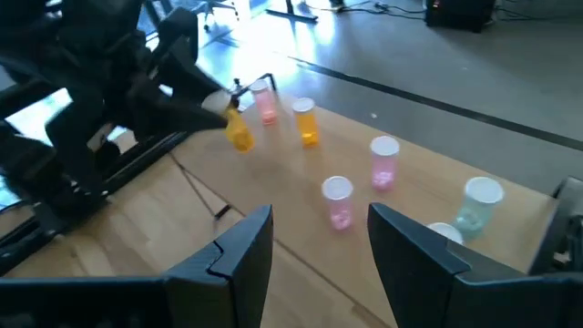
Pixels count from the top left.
Operator: how far do I still have to push forward to be even with the pink bottle at pixel (383, 145)
Robot: Around 0.181 m forward.
